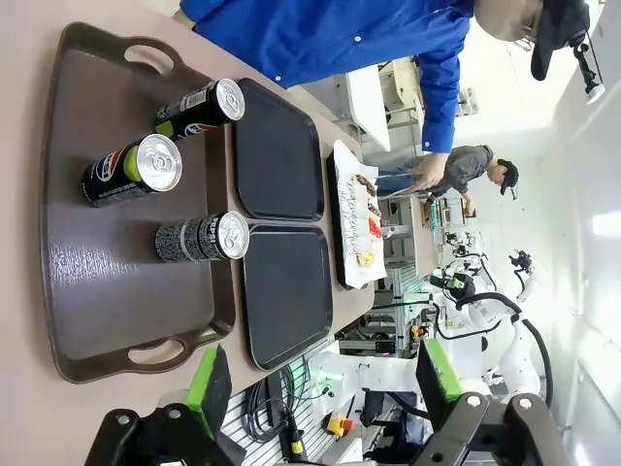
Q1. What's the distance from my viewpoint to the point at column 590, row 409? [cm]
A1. 230.9

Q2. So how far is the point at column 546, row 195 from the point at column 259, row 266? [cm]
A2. 402.7

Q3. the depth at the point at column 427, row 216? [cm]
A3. 263.3

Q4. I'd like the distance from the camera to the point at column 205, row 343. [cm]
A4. 45.0

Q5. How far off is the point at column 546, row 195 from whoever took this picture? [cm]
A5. 343.1

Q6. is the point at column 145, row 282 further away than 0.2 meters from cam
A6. Yes

